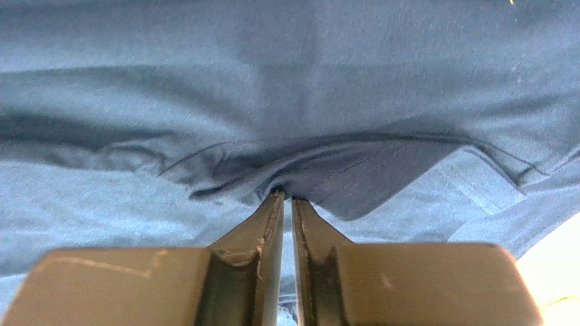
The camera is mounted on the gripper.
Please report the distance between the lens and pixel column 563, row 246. 0.241 metres.
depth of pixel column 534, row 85 0.133 metres.
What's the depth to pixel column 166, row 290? 0.031 metres.
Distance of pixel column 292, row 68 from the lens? 0.118 metres.
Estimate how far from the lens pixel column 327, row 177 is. 0.156 metres.
